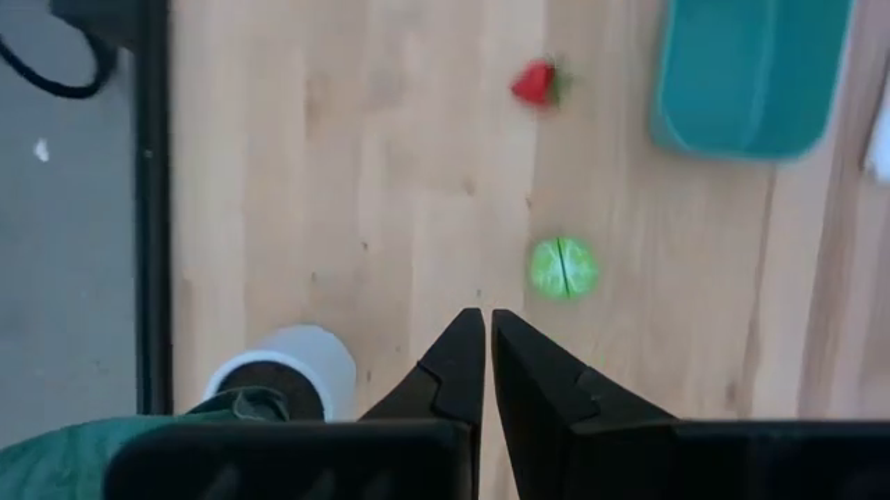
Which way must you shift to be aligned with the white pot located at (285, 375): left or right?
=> Hmm, left.
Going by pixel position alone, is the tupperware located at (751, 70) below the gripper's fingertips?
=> No.
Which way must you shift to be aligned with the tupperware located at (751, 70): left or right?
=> Hmm, right.
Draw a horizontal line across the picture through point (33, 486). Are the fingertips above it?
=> Yes.
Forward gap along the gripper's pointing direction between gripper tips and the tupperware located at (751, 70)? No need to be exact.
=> Approx. 27 cm.
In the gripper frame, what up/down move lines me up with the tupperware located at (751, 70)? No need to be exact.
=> Move 7 cm up.
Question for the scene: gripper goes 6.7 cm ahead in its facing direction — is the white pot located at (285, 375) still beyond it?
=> Yes.
